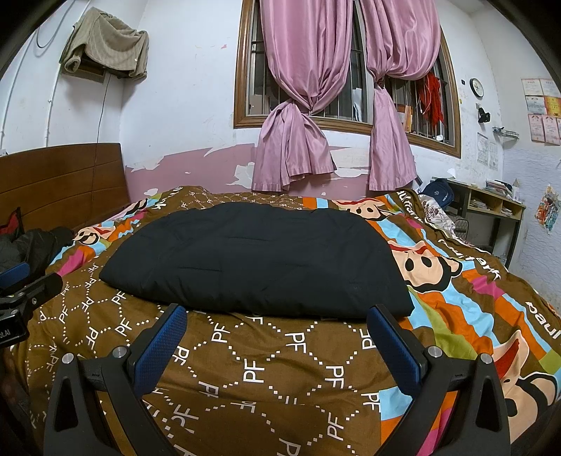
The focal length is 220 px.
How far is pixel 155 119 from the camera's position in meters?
1.144

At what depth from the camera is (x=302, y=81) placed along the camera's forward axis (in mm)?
1037

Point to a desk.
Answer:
[491,207]

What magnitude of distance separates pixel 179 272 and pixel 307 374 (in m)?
0.226

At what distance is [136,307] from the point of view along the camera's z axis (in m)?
0.300

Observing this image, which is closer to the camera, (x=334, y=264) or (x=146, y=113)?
(x=334, y=264)

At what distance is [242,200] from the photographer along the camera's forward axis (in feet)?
3.795

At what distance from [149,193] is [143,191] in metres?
0.059

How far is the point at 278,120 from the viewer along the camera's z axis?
114.6 centimetres

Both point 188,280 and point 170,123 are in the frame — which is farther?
point 170,123

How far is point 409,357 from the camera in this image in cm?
6.3

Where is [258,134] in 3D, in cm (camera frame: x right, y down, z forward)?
(-11.4, -69.0, 122.3)

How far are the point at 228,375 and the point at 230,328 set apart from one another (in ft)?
0.233

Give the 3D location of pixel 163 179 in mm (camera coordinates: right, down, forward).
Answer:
(-797, -455, 1315)

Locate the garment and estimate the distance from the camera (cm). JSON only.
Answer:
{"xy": [255, 259], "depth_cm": 29.5}

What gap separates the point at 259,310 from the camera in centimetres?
28.5

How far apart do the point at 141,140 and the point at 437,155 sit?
2206 millimetres

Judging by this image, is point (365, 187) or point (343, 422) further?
point (365, 187)

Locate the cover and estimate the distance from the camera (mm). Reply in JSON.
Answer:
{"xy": [280, 368], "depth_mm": 241}

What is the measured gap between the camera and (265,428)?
0.149 m
